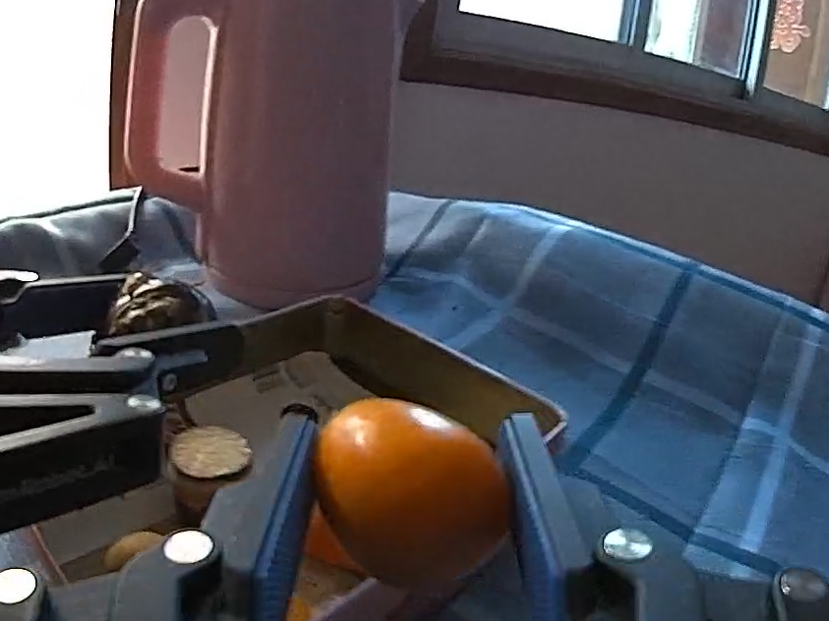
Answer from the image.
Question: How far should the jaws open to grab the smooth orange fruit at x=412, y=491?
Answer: Maybe 3.2 cm.

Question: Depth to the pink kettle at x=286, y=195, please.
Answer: About 38.1 cm from the camera.

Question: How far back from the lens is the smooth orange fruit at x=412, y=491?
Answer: Looks like 9.6 cm.

